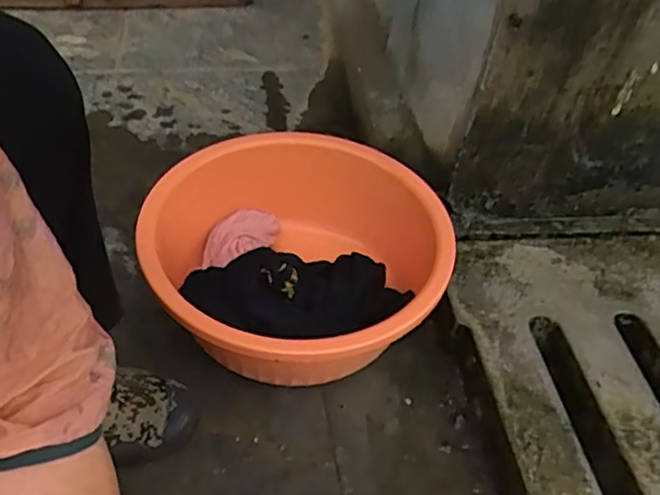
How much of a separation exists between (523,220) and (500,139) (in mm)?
143

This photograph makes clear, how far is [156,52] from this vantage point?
1244 mm

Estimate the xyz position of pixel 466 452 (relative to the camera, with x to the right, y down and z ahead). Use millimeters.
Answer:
(145, 220, 656)

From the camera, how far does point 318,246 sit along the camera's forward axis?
2.803 feet

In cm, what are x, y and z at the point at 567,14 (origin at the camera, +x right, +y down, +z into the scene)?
(22.6, -22.2, 58.9)

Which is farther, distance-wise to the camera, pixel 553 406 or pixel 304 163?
pixel 304 163

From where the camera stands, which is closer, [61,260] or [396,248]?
[61,260]

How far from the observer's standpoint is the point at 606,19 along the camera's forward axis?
2.011 ft

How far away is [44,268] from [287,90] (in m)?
0.909

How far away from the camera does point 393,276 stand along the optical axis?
0.845 m

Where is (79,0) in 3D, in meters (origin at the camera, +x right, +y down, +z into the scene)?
(-0.573, -0.566, 1.355)

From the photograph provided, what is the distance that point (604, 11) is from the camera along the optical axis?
593 millimetres

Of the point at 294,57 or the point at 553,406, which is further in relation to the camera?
the point at 294,57

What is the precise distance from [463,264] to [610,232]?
0.214 metres

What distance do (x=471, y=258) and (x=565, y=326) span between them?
13.3 centimetres

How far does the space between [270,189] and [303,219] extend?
64mm

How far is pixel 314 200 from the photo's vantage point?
824 millimetres

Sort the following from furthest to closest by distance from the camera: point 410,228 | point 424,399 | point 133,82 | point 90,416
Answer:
point 133,82
point 410,228
point 424,399
point 90,416

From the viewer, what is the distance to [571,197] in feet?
2.672

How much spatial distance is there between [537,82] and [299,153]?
300 mm

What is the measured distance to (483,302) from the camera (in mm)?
720

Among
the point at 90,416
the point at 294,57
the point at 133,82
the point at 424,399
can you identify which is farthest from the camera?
the point at 294,57

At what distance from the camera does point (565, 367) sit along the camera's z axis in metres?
0.682
